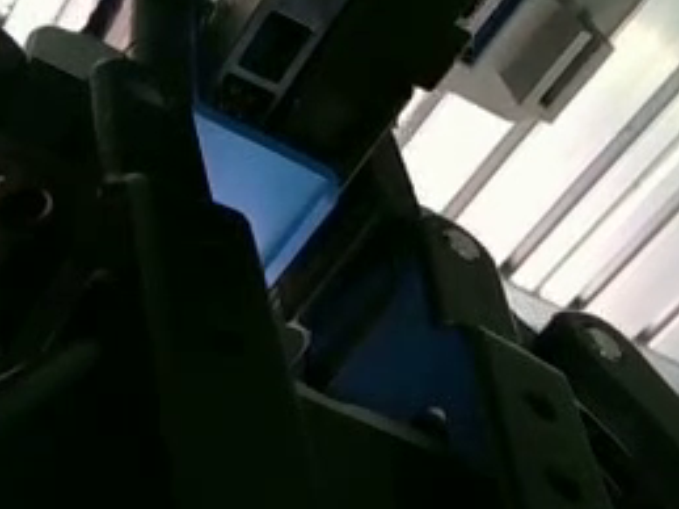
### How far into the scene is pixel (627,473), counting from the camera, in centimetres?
11.4 centimetres

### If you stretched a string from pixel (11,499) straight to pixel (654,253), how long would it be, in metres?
0.431 metres

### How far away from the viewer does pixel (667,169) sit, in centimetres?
44.5 centimetres

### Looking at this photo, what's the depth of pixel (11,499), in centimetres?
6.9 centimetres

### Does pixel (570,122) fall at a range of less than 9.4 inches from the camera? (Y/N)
N

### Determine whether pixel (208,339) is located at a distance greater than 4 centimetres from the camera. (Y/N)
Y

